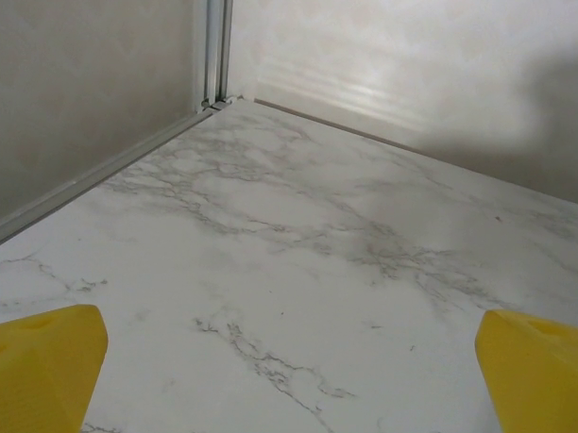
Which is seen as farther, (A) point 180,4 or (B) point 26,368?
(A) point 180,4

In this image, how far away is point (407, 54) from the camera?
0.431m

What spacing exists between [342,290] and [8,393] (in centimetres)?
21.1

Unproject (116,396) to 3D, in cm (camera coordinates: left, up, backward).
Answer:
(8.4, -8.7, -17.8)

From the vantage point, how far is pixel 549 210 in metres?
0.390

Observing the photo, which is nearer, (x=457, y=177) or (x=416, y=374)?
(x=416, y=374)

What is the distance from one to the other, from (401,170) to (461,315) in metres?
0.194

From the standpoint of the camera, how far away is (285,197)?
33.2cm

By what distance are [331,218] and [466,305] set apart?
0.122 meters

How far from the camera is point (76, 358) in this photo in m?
0.084

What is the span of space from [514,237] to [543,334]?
1.009 feet

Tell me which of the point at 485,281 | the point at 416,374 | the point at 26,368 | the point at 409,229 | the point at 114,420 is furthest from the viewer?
the point at 409,229

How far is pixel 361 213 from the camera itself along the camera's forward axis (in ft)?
1.089

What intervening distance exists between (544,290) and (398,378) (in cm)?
16.4

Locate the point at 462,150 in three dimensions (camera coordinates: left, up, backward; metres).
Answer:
(-0.219, 0.083, -0.464)

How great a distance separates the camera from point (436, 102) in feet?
1.466

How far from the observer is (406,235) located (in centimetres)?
31.8

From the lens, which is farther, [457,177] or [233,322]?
[457,177]

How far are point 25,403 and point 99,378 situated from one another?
13.1 centimetres

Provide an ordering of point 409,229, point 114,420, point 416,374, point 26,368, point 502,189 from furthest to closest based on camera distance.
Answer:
point 502,189 > point 409,229 > point 416,374 > point 114,420 > point 26,368

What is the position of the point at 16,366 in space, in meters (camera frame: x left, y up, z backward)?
(0.050, -0.027, -0.067)

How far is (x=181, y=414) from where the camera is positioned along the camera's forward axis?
0.177 m

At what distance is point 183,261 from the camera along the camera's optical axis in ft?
0.831
